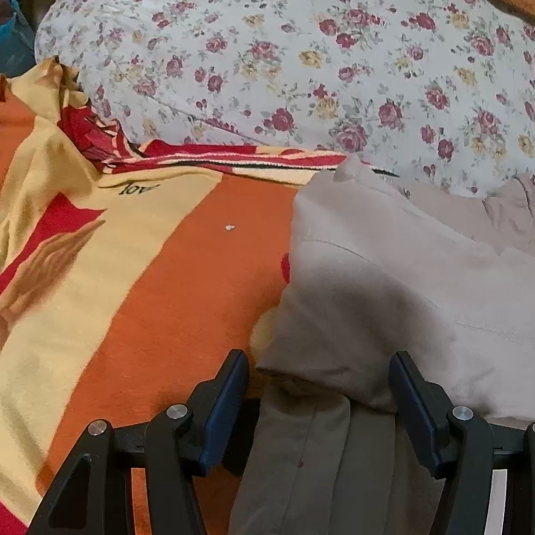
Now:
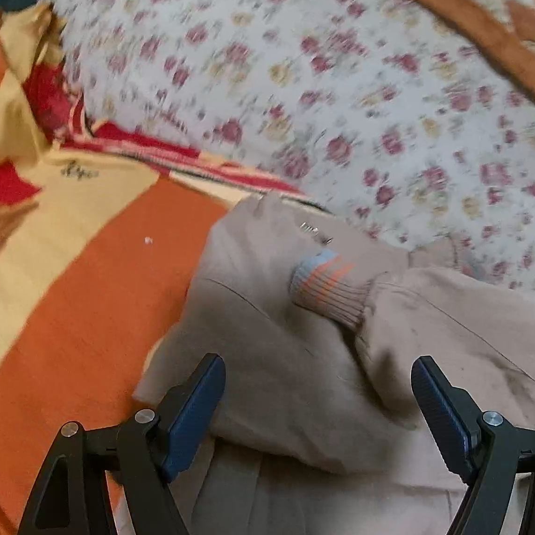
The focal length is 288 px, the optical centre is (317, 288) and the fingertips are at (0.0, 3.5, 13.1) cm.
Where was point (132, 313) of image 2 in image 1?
[228, 293]
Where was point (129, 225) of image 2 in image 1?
[206, 219]
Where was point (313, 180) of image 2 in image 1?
[374, 148]
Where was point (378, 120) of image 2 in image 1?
[417, 79]
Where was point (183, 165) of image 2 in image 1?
[243, 161]
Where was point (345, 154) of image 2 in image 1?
[397, 118]
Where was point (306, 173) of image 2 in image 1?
[366, 143]
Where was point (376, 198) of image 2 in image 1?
[438, 153]
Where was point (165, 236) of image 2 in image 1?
[246, 221]
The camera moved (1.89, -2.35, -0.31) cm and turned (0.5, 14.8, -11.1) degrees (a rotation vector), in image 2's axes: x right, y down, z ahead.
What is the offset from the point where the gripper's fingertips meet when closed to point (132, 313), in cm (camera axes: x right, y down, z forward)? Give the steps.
In image 1: (228, 293)
Lens distortion: too large to triangulate
Estimated depth ≈ 13.8 cm
Right of the camera ≈ -10.4 cm
Down from the camera ≈ 1.4 cm
Offset = (right, down, depth) - fingertips = (-10.4, 1.4, 13.8) - (0.0, 3.5, 13.1) = (-10.4, -2.1, 0.7) cm
Between the fingers? no
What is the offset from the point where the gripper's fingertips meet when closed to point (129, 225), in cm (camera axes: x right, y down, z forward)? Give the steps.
In image 1: (206, 219)
Lens distortion: too large to triangulate
Estimated depth ≈ 17.3 cm
Right of the camera ≈ -13.7 cm
Down from the camera ≈ -4.6 cm
Offset = (right, down, depth) - fingertips = (-13.7, -4.6, 17.3) - (0.0, 3.5, 13.1) = (-13.7, -8.1, 4.2) cm
Between the fingers? no
